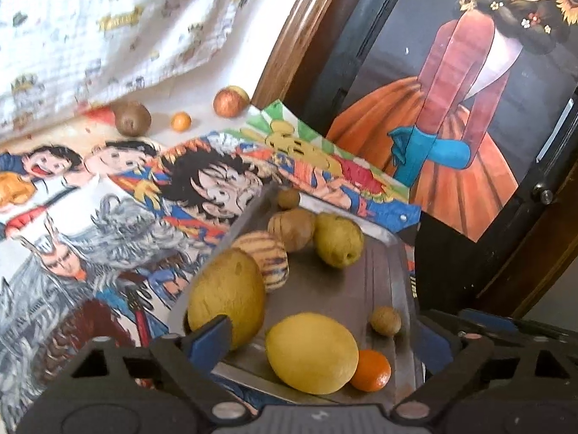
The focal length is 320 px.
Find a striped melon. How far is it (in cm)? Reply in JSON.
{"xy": [262, 246], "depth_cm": 24.1}
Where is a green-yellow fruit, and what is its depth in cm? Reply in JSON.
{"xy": [312, 353], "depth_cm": 18.4}
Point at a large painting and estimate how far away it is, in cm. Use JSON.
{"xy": [472, 70], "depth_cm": 71.1}
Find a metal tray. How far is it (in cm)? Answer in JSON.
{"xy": [378, 280], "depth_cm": 35.3}
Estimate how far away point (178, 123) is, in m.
0.433
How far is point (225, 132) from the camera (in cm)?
51.5
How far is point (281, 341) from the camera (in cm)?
18.8
